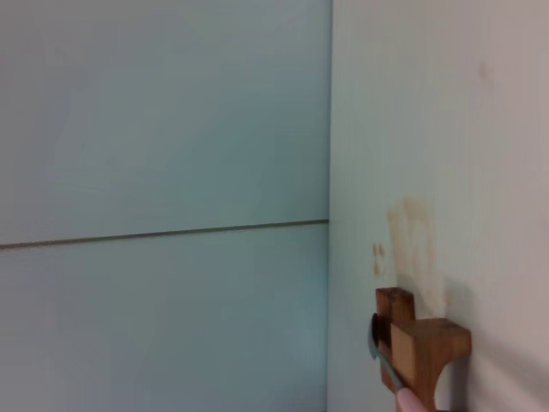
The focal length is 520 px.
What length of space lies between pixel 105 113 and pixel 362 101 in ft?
0.761

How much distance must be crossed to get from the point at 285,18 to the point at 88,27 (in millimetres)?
178

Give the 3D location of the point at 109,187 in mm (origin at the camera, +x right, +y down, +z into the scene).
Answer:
(-159, -18, 485)

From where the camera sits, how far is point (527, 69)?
197mm

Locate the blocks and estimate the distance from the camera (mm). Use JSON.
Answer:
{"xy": [425, 352], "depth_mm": 249}

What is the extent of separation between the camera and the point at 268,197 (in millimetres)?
525

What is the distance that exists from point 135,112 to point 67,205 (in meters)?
0.105

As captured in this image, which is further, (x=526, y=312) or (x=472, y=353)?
(x=472, y=353)

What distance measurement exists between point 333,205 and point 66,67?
28.0cm

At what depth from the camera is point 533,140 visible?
7.71 inches

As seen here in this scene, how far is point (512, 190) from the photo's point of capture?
211 millimetres

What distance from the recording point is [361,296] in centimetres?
44.7

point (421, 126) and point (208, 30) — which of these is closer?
point (421, 126)

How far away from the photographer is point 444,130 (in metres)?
0.268

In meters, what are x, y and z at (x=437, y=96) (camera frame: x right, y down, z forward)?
(0.083, -0.058, 0.275)

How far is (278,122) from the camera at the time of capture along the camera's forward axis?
51.3 cm

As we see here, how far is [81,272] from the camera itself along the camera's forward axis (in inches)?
19.43

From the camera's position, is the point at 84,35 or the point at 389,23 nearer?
the point at 389,23
